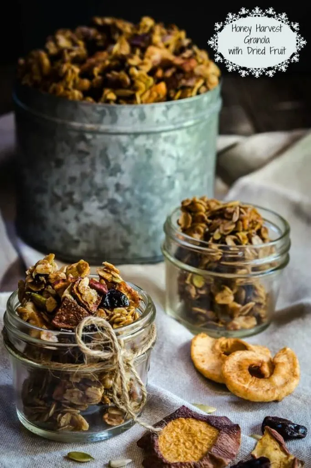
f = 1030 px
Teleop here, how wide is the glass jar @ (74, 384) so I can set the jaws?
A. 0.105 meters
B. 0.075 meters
B. 0.075 meters
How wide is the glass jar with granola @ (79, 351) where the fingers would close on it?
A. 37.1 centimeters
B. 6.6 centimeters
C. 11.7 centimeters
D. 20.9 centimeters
B. 6.6 centimeters
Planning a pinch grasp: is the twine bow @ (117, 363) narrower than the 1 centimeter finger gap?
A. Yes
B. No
B. No
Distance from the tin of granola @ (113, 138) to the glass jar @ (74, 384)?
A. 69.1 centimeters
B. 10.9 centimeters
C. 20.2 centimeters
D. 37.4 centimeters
C. 20.2 centimeters
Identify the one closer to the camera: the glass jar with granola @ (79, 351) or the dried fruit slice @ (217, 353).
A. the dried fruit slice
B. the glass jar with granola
B. the glass jar with granola
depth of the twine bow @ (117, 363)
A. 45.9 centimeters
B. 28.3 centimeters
A. 45.9 centimeters
